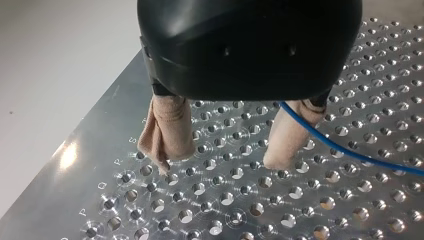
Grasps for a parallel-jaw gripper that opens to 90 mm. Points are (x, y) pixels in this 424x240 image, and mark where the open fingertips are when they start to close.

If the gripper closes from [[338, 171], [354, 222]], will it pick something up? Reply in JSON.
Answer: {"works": false, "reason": "finger_hits_object"}

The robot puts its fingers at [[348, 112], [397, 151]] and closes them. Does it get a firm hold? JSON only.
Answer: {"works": false, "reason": "misses"}

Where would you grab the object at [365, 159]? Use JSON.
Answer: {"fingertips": [[308, 129], [356, 176]]}

